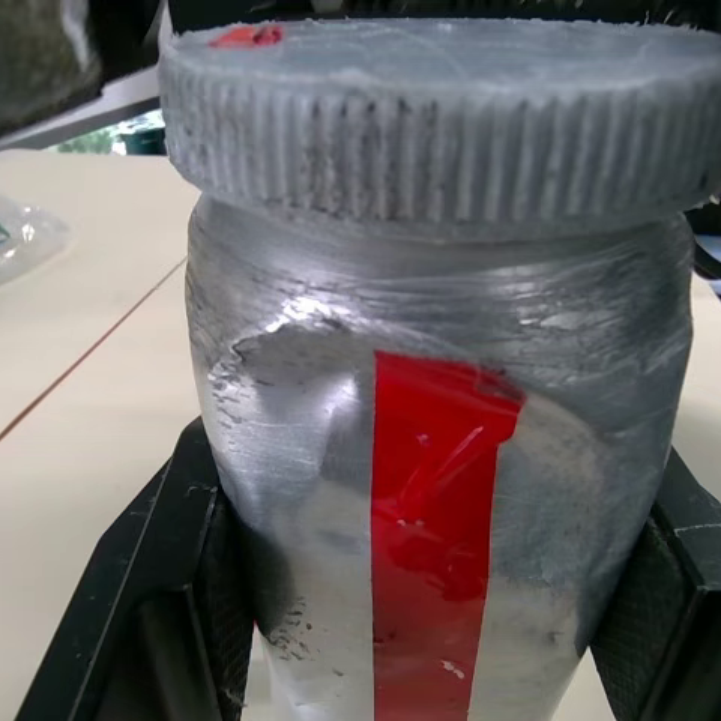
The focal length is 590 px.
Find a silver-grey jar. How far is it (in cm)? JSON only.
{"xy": [439, 494], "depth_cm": 5.5}
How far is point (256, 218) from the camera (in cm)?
5.5
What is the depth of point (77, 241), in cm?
43.3
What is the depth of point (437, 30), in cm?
6.0
